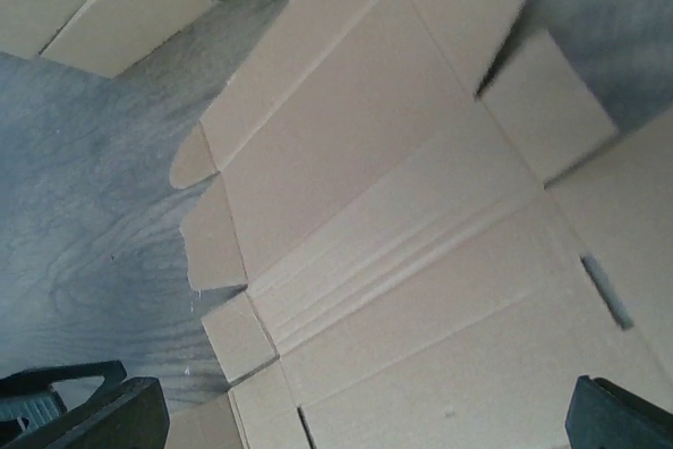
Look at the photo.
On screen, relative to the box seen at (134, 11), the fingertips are lower.
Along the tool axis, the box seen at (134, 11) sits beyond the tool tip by 0.297 m.
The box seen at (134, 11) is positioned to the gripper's left.
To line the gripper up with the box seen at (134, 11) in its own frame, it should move 0.175 m to the left and 0.091 m up.
